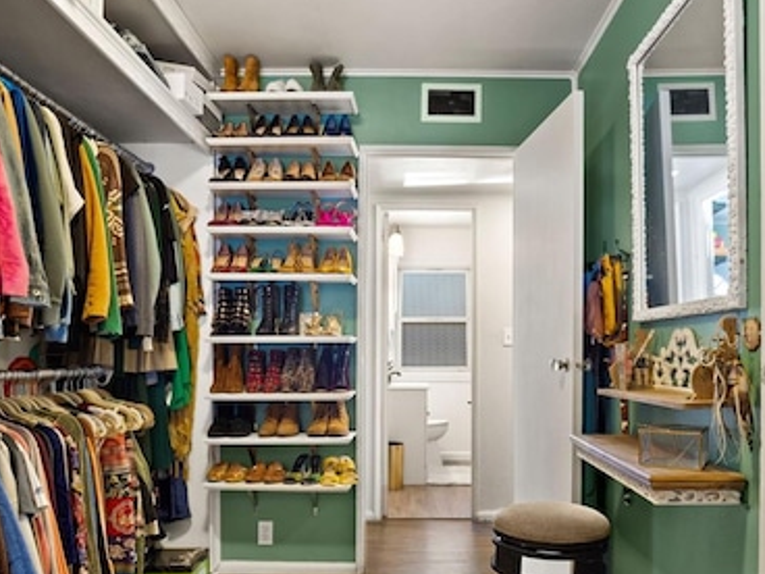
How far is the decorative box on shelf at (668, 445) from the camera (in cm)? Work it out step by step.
Edge pixels: (638, 446), (706, 449)
Actual size across the line of sight ≈ 18.2 cm
Apparent size = sqrt((706 - 638)^2 + (449 - 446)^2) = 68 px
Focal length ≈ 590 px
Depth = focal length * actual size / apparent size = 590 * 18.2 / 68 = 157.9 cm
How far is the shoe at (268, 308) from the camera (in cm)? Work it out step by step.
Edge pixels: (267, 283), (267, 334)
Actual size across the line of sight ≈ 25.4 cm
Apparent size = 334 - 283 = 51 px
Depth = focal length * actual size / apparent size = 590 * 25.4 / 51 = 293.8 cm
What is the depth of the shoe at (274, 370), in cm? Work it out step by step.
Edge pixels: (276, 348), (272, 392)
Actual size across the line of sight ≈ 22.2 cm
Apparent size = sqrt((276 - 272)^2 + (392 - 348)^2) = 44 px
Depth = focal length * actual size / apparent size = 590 * 22.2 / 44 = 297.7 cm
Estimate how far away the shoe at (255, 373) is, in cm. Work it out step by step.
Edge pixels: (256, 348), (253, 393)
Actual size across the line of sight ≈ 22.2 cm
Apparent size = sqrt((256 - 253)^2 + (393 - 348)^2) = 45 px
Depth = focal length * actual size / apparent size = 590 * 22.2 / 45 = 291.1 cm
